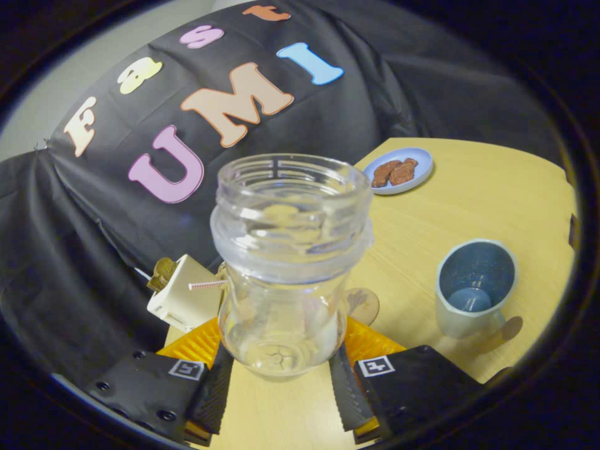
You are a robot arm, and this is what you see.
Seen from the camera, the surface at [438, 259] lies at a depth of 0.233 m.
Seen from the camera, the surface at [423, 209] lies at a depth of 0.335 m.
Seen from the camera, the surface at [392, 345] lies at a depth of 0.080 m.
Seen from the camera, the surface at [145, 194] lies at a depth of 0.619 m.
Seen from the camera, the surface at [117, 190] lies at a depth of 0.577 m.
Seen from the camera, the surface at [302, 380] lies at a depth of 0.188 m.
